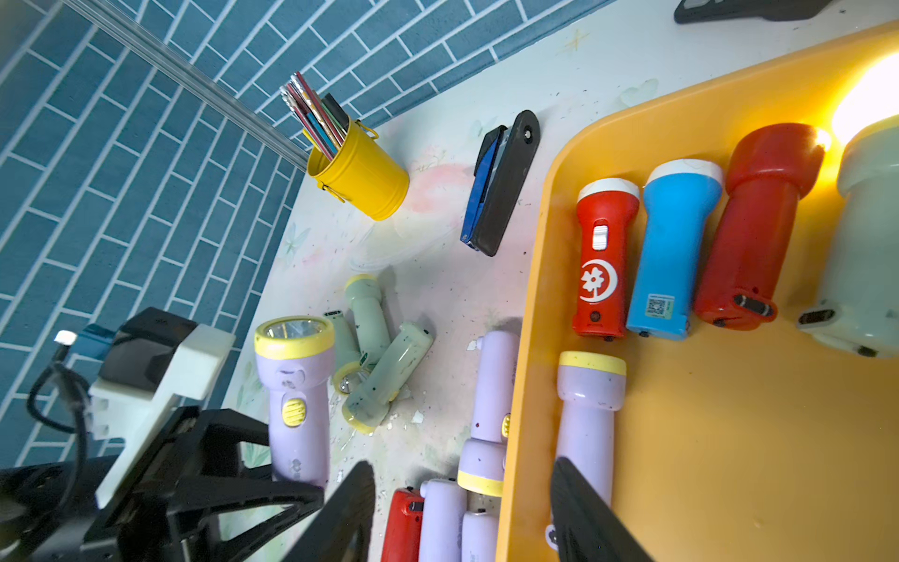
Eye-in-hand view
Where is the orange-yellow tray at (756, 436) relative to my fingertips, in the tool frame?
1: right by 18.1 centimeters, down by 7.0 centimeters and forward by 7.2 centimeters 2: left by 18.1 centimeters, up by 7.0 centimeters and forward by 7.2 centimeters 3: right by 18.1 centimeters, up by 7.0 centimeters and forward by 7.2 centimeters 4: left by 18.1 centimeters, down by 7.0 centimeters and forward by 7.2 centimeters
1
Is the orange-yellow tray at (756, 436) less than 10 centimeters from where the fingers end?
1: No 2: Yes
1
